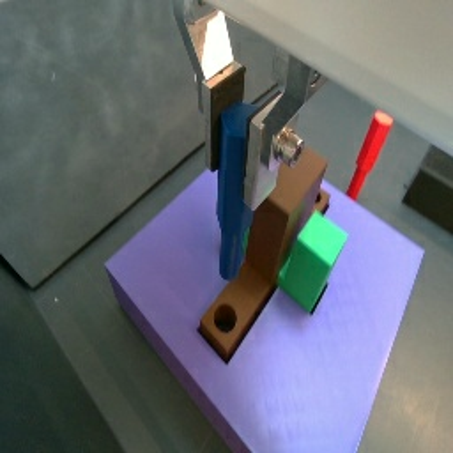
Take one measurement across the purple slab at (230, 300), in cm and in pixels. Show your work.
Actual size: about 25.3 cm
Edge pixels: (110, 259), (388, 354)
Size in pixels = sqrt((388 - 110)^2 + (354 - 259)^2) = 294 px
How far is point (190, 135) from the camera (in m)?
0.42
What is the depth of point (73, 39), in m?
0.33
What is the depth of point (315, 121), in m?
0.50
